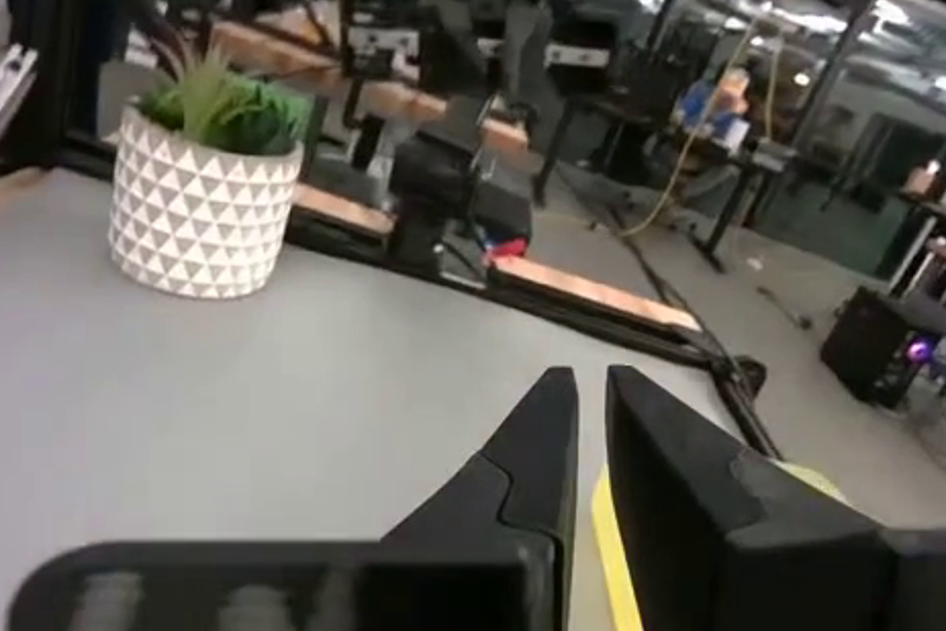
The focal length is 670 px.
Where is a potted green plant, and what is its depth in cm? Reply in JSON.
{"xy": [209, 148], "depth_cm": 49.0}
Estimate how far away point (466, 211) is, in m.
0.684
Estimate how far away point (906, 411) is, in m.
3.404
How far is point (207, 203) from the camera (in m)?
0.482
